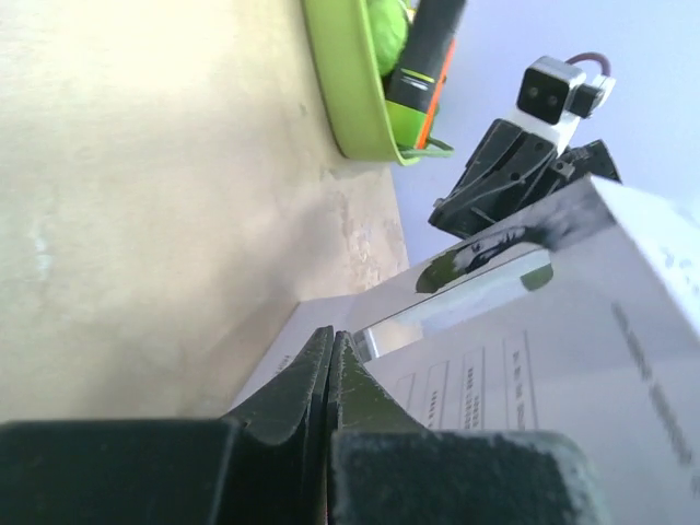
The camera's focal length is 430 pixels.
At what distance from the camera does pixel (x=527, y=131) appear? Answer in a sentence.
=> I'd estimate 363 millimetres.
What's the spatial distance between pixel (x=160, y=319) and pixel (x=281, y=198)? Tell me briefly.
=> roughly 185 millimetres
Need to know the nearer one: pixel (x=403, y=143) or pixel (x=657, y=100). Answer in a sentence.
=> Pixel (x=403, y=143) is closest.
Find the depth of pixel (x=160, y=319). Answer in a sentence.
=> I'd estimate 249 millimetres.
Depth order question: does pixel (x=177, y=71) come after pixel (x=310, y=172) going away from the camera?
=> no
Estimate how far pixel (x=177, y=71) lies from pixel (x=527, y=131) in the physical scene. Tell me briefly.
=> ~279 millimetres
Distance from camera to pixel (x=281, y=198): does it exceed 1000 millimetres?
=> no
